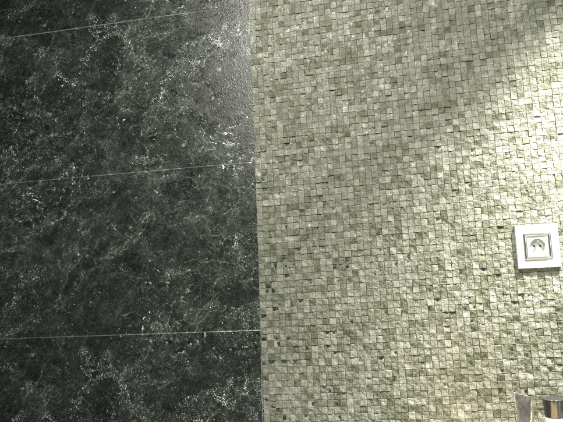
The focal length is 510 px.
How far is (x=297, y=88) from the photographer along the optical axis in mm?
1709

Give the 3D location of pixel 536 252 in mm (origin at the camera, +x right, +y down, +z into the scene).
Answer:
(747, 124, 1408)

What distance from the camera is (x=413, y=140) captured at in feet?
5.14

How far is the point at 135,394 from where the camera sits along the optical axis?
1.76m

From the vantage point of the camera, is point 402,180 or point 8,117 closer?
point 402,180

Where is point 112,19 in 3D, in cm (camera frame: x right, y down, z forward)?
(-61, -70, 197)

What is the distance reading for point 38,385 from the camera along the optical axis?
188 cm

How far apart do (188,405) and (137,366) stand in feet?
0.73

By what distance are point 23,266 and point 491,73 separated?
1.73 meters

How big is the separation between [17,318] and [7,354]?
0.13 metres

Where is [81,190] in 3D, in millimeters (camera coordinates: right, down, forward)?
(-695, -74, 1920)

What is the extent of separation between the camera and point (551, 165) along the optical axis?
142 centimetres

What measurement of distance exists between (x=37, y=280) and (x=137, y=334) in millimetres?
431

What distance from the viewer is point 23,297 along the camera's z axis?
194cm

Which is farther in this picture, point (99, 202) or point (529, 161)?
point (99, 202)

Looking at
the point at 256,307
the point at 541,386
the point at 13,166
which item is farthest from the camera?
the point at 13,166

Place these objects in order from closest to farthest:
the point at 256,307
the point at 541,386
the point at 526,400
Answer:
the point at 526,400 → the point at 541,386 → the point at 256,307

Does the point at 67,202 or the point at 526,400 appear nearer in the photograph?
the point at 526,400

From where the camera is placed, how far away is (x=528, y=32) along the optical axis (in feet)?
4.88

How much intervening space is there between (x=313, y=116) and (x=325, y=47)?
0.79 ft

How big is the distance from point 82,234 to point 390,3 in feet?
4.33

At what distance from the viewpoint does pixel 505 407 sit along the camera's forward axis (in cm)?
139

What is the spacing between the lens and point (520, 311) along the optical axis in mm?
1404
